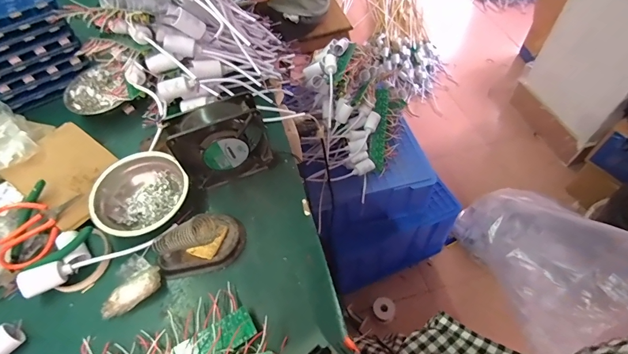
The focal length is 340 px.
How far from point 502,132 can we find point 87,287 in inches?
69.32

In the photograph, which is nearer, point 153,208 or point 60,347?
point 60,347

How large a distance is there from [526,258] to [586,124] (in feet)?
3.565

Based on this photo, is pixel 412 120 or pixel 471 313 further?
pixel 412 120

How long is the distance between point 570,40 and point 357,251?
136.2 centimetres

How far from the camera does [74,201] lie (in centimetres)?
48.6

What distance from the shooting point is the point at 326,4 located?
1206 millimetres

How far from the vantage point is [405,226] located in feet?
3.375

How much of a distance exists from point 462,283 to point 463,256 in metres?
0.101

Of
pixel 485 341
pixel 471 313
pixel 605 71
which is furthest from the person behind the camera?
pixel 605 71

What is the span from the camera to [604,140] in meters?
1.162

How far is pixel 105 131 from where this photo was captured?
624mm

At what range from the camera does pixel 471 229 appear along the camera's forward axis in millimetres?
1238

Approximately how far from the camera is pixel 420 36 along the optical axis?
2.122 m

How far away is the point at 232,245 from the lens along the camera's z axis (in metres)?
0.442

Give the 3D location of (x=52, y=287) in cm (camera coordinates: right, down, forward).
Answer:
(-32.1, 13.5, 42.3)

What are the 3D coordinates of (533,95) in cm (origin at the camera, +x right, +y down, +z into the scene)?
(102.1, -37.9, 160.2)

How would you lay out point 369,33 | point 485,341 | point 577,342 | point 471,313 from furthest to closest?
1. point 369,33
2. point 471,313
3. point 577,342
4. point 485,341

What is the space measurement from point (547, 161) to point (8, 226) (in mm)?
1867

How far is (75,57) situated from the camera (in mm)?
648

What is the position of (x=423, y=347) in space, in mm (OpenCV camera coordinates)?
(162, 251, 508)

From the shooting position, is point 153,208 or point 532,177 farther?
point 532,177

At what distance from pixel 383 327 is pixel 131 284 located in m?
0.946
